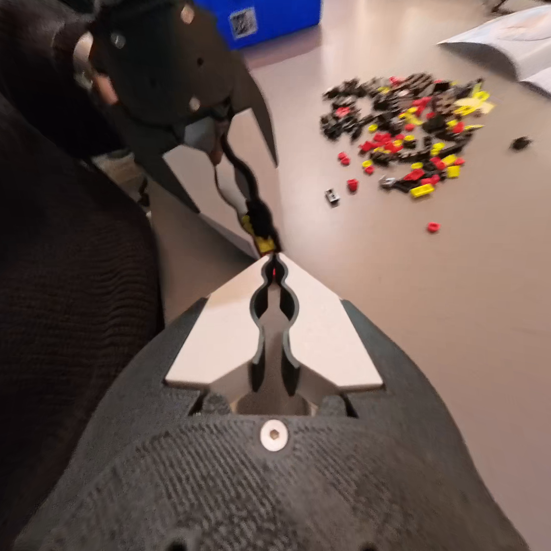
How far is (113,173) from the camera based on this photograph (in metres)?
1.494

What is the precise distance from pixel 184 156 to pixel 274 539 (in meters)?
0.173

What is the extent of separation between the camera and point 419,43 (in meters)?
0.322

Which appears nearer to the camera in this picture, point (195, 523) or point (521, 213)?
point (195, 523)

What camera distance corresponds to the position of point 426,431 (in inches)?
2.14

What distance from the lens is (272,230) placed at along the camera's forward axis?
0.605 feet

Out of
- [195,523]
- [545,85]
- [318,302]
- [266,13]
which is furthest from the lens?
[266,13]

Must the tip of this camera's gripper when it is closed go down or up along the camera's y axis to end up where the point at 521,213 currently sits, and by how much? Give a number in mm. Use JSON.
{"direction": "up", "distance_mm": 35}

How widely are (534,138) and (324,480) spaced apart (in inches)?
13.29

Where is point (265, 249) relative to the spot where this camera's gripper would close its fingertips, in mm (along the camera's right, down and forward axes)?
(-9, -8, 46)

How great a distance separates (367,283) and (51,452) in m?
0.231

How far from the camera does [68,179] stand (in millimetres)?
227

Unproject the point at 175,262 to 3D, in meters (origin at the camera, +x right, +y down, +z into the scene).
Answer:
(-0.096, -0.013, 0.223)

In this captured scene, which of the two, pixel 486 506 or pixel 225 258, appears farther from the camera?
pixel 225 258

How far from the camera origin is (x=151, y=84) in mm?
131

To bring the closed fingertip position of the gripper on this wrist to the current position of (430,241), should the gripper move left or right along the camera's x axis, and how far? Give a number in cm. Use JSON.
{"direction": "right", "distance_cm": 12.7}

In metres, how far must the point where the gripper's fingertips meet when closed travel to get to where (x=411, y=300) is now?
0.108

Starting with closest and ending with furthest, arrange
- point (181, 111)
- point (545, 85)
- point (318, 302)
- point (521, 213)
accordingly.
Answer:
point (318, 302) < point (181, 111) < point (521, 213) < point (545, 85)

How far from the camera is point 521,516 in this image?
0.116 m

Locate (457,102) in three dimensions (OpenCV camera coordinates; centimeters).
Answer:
(20.0, -19.0, 25.4)

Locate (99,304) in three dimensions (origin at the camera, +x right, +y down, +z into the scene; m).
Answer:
(-0.134, 0.022, 0.175)

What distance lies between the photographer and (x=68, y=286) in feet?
0.569

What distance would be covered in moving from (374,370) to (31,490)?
0.200 m

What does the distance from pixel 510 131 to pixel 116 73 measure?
13.11 inches

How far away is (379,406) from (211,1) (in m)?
0.544

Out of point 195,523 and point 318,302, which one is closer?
point 195,523

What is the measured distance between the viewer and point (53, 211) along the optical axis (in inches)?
7.88
